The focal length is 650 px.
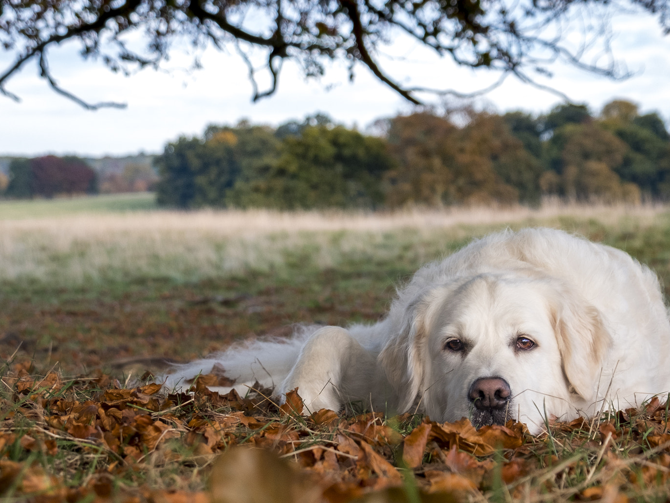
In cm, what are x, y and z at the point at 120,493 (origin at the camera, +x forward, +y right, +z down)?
(160, -54, 61)

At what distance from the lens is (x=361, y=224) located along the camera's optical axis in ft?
60.7

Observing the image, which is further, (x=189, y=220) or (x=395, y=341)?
(x=189, y=220)

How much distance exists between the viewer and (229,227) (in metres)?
18.4

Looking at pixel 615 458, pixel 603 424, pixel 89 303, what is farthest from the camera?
pixel 89 303

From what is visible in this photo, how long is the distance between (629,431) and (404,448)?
0.96 meters

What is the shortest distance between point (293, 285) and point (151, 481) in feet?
32.5

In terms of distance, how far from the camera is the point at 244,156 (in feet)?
132

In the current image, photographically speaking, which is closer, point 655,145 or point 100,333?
point 100,333

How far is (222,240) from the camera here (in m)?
16.3

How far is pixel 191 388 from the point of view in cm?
305

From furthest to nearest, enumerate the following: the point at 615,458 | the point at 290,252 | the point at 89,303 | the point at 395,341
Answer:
the point at 290,252 → the point at 89,303 → the point at 395,341 → the point at 615,458

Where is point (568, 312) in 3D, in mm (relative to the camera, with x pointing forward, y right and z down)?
(3008, 1078, 281)

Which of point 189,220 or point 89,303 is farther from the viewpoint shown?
point 189,220

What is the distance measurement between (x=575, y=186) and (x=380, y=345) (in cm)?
3689

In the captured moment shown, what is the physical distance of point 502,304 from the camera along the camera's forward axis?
2.89 m

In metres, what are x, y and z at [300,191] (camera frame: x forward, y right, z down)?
(33.08, -1.79, -3.04)

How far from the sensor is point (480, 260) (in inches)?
141

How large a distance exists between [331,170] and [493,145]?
867cm

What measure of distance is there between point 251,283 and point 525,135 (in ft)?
108

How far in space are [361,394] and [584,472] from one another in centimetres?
164

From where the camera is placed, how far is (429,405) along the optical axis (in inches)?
120

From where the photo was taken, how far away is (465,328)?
2866 millimetres
